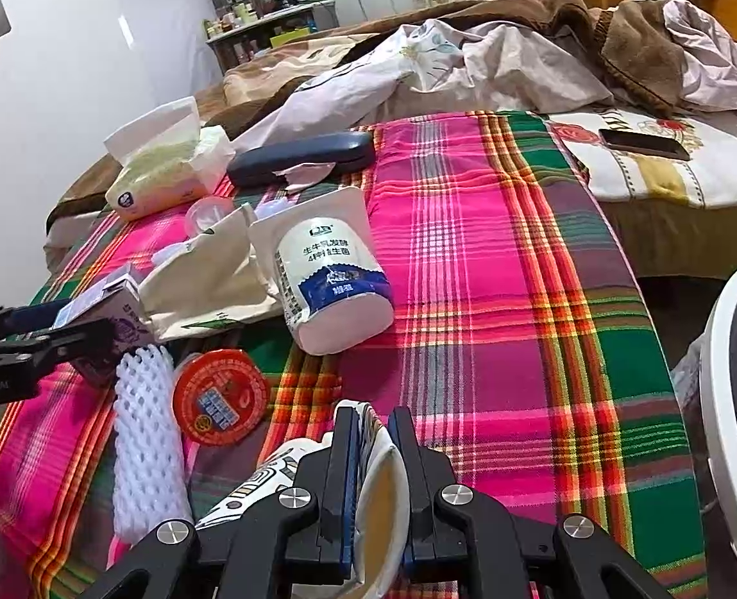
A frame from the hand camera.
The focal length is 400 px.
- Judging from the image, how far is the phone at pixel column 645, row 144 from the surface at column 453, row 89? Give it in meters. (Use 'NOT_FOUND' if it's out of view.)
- 0.332 metres
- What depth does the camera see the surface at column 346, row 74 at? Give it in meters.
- 0.562 metres
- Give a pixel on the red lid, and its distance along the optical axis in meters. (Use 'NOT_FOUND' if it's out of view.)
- column 222, row 397, 0.164 metres
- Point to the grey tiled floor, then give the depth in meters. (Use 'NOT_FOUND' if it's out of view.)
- NOT_FOUND
